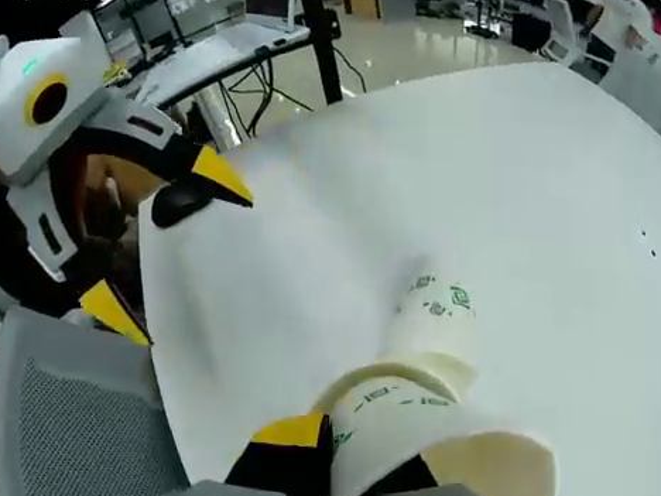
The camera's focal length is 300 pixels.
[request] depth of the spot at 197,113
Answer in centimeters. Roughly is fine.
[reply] 176
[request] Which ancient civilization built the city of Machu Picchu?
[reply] The Inca
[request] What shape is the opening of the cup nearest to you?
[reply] The opening of the nearest cup is round.
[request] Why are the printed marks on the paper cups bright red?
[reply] The printed marks on the cups are green, not red.
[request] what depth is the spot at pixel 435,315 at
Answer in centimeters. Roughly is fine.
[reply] 18
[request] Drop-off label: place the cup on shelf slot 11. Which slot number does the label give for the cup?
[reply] The label gives slot 11 for the cup.
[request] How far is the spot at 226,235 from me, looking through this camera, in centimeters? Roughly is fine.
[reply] 33
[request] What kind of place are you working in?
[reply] I'm in an indoor space that looks like an office or lab, with desks, chairs and cables.
